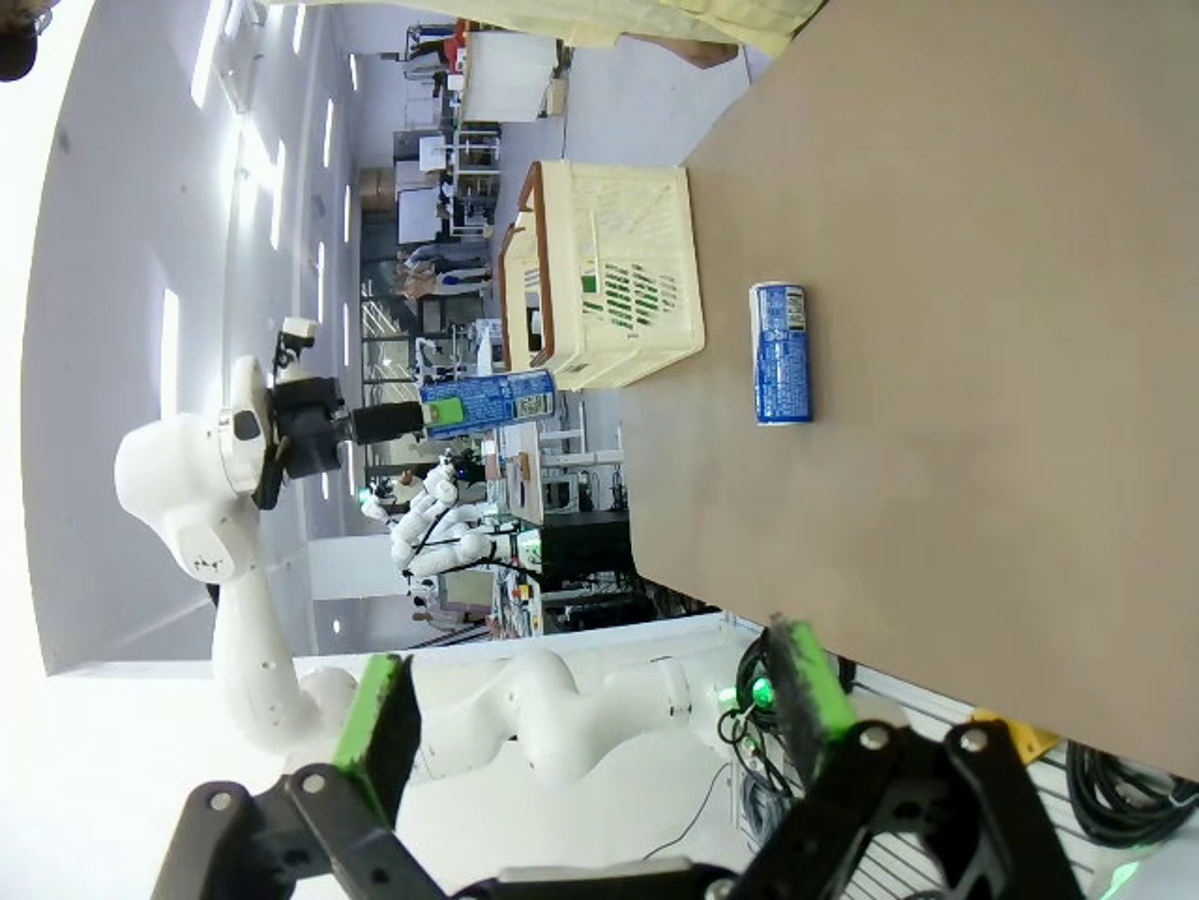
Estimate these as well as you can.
[request] right or left: where does the can at (776, 300) have to go to get to the basket at (596, 257)?
[reply] left
[request] Is the can at (776, 300) narrow enough to fit between gripper fingers that open to 0.03 meters? (yes/no)
[reply] No
